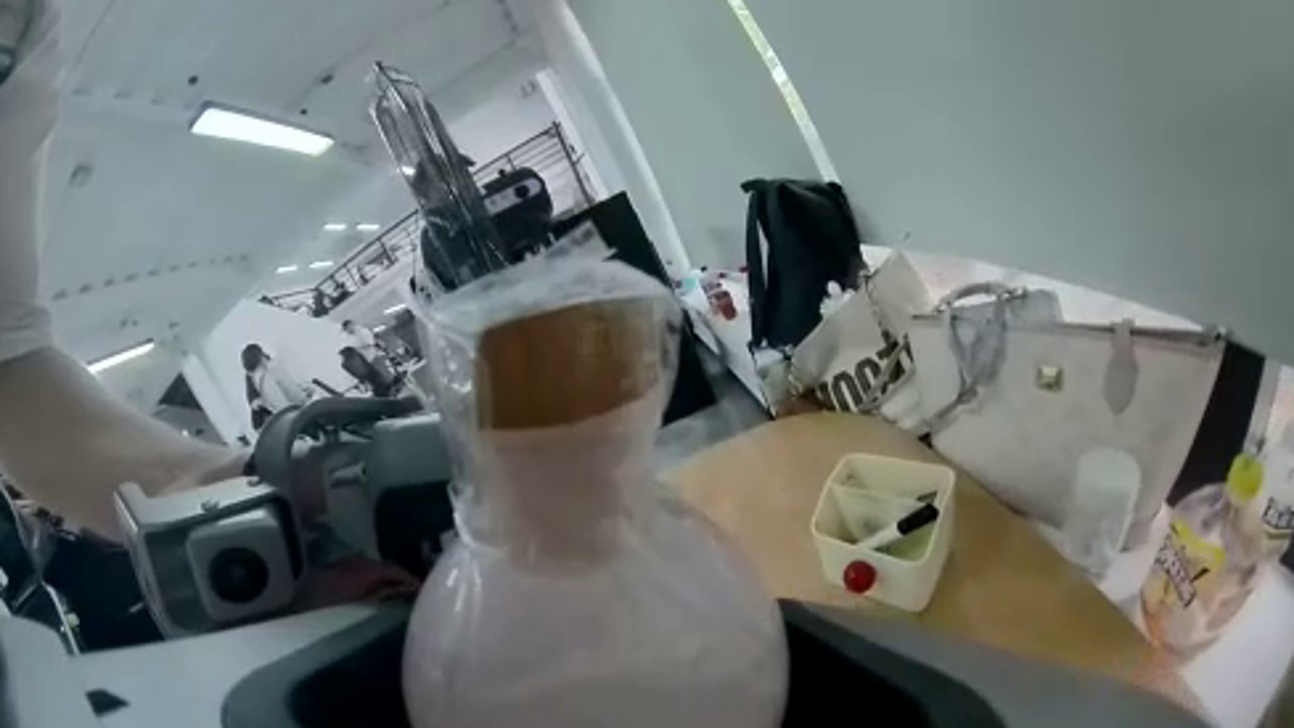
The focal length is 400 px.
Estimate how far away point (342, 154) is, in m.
3.112
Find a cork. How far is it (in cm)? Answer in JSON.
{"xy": [578, 361], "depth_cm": 6.9}
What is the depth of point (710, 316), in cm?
201.0
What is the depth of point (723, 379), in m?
2.237
